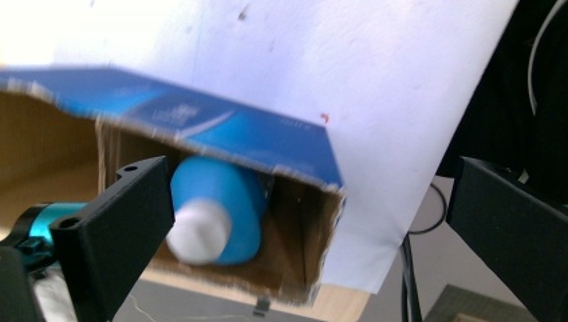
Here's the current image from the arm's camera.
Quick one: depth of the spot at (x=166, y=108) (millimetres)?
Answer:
Approx. 218 millimetres
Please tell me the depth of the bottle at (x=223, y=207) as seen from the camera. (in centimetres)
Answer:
Approx. 16.7 centimetres
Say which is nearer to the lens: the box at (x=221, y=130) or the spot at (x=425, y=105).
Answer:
The box at (x=221, y=130)
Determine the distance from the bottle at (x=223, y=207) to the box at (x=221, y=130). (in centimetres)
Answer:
Approx. 6.1 centimetres
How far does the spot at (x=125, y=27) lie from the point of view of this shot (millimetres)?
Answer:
Approx. 302 millimetres
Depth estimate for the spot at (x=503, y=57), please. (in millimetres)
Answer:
Approx. 390 millimetres
